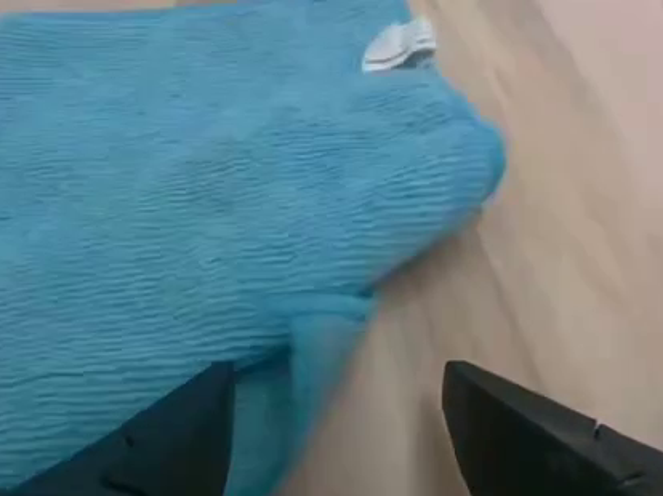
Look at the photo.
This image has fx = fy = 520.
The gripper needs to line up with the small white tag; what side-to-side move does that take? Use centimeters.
Right 2.3 centimeters
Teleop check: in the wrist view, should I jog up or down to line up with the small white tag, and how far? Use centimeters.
Up 7.0 centimeters
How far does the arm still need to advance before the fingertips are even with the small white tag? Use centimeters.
Approx. 8.3 centimeters
